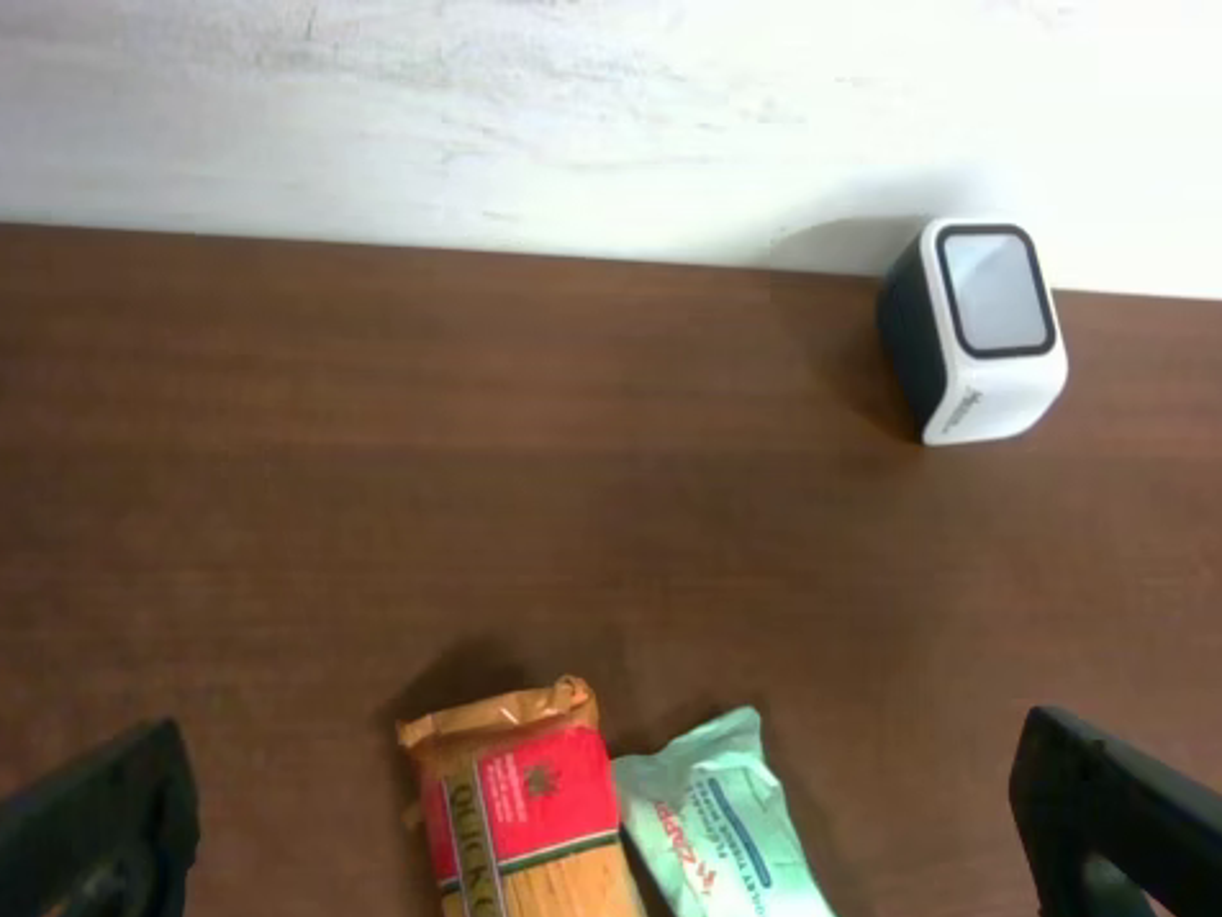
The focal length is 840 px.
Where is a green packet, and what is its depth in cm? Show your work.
Location: (699, 792)
Edges: (649, 868), (786, 816)
Size in the image = √((786 − 649)² + (868 − 816)²) = 147 px
Physical size ≈ 6.6 cm
Depth = focal length × physical size / size in the image = 840 × 6.6 / 147 = 37.7 cm
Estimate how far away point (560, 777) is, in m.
0.35
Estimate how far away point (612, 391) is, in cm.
50.6
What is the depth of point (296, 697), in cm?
38.3
